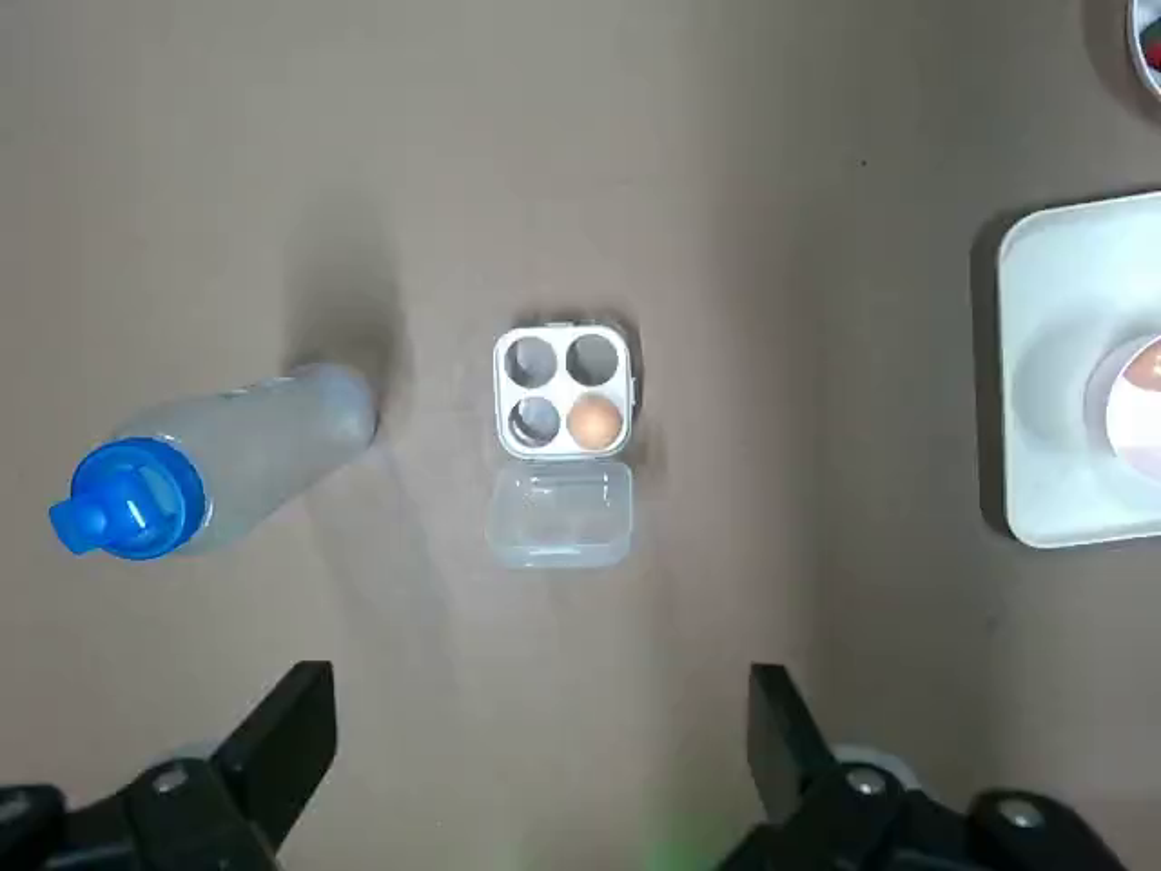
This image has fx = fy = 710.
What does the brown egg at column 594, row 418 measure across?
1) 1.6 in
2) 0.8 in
1
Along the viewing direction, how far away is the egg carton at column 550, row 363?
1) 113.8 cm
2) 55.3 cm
2
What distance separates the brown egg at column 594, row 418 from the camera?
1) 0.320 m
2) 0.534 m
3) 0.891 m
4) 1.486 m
2
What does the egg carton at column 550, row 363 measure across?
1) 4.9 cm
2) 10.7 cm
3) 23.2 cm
2
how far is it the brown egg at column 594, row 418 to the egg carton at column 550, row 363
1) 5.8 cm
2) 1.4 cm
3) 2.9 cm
1
